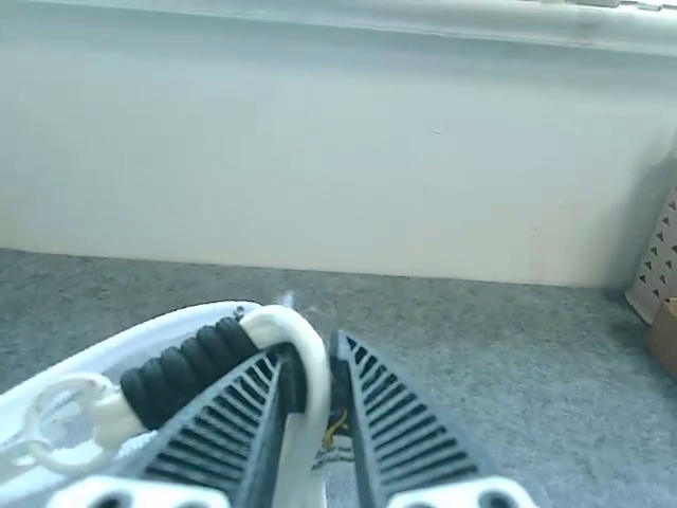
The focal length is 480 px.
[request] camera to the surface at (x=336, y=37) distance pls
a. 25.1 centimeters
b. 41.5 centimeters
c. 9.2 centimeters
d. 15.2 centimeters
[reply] b. 41.5 centimeters
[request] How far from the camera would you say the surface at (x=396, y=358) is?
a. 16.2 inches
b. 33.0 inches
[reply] a. 16.2 inches
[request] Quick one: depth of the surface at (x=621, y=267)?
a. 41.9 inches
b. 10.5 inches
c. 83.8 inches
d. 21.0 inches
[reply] d. 21.0 inches
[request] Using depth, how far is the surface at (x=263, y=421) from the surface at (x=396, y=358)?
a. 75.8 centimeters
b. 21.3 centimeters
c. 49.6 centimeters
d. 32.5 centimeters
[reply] d. 32.5 centimeters
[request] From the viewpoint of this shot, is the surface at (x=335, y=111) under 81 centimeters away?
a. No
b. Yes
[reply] b. Yes
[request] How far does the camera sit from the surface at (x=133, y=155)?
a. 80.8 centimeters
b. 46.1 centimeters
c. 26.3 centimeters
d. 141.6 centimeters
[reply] b. 46.1 centimeters
